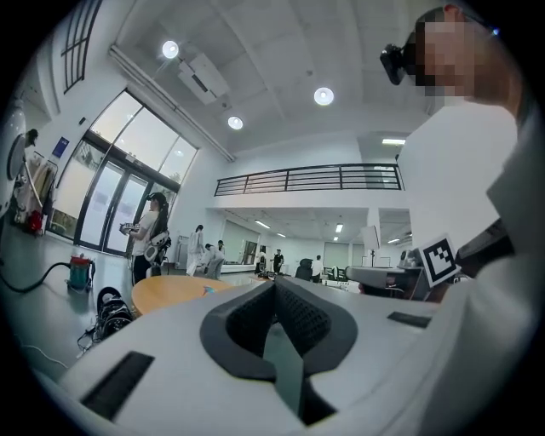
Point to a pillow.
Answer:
This image doesn't seem to have a pillow in it.
